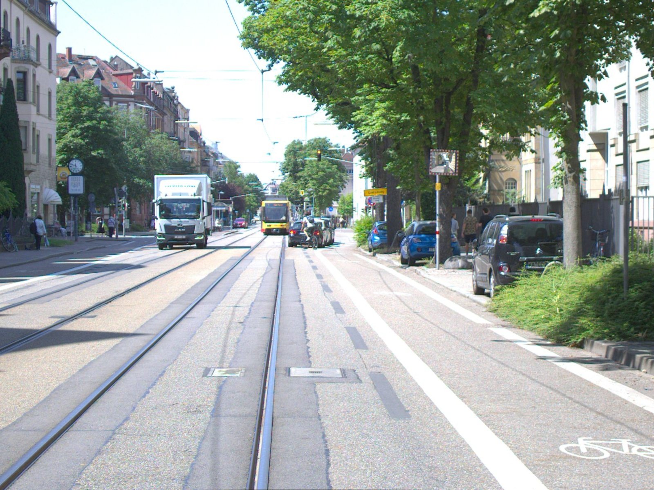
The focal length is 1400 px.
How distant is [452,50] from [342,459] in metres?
30.2

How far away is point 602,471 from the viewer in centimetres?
881

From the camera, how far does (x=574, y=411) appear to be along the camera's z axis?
1162 cm

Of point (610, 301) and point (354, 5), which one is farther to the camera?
point (354, 5)

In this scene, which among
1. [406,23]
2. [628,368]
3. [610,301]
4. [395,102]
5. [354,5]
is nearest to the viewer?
[628,368]

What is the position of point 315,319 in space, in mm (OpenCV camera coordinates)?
(-176, 1119, 21288)

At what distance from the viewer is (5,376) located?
43.5 feet

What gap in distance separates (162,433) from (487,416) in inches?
107

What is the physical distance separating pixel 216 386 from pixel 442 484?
15.9 feet

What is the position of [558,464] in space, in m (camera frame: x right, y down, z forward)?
(1.49, 1.40, 9.01)

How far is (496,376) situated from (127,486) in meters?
6.83

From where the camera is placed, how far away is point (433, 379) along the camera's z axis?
13.7 meters

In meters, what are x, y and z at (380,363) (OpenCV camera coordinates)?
(0.57, 1.26, 14.92)

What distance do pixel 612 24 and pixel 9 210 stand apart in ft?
142

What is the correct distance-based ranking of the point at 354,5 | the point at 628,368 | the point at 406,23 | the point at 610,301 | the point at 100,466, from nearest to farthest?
the point at 100,466, the point at 628,368, the point at 610,301, the point at 406,23, the point at 354,5

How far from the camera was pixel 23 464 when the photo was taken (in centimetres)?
866

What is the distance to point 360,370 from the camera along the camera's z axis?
14.3 metres

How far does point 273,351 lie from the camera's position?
16.0m

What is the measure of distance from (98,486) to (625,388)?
6.86 metres

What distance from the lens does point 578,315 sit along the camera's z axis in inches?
769

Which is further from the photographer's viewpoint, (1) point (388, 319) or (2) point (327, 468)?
(1) point (388, 319)

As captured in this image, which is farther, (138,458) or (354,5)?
(354,5)

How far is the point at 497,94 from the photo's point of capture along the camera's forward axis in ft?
124
